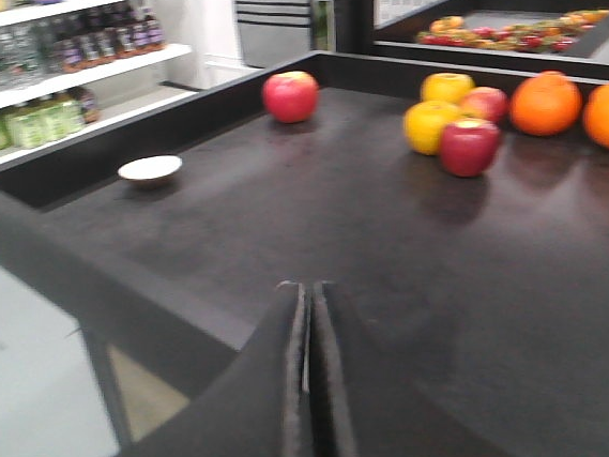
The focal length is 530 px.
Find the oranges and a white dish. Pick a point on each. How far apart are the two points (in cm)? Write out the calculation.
Oranges: pixel (547, 103), depth ≈ 79.4 cm
White dish: pixel (149, 170), depth ≈ 74.7 cm
Gap in the image plane ≈ 58.9 cm
Depth gap = 79.4 - 74.7 = 4.7 cm
Distance = √(gap in the image plane² + depth gap²) = √(58.9² + 4.7²) = 59.1 cm
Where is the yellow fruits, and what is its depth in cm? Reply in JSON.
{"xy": [429, 126], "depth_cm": 72.6}
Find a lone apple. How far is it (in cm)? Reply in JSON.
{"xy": [290, 96], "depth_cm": 92.8}
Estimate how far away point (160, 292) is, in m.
0.430
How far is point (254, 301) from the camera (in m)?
0.515
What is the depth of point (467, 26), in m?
1.563
